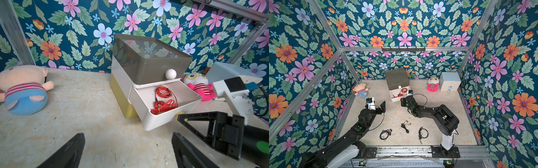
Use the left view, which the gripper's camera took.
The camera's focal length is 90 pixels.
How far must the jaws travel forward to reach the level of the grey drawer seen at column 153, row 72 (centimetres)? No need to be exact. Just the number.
17
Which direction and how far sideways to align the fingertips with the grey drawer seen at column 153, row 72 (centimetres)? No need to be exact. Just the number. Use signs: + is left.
-6
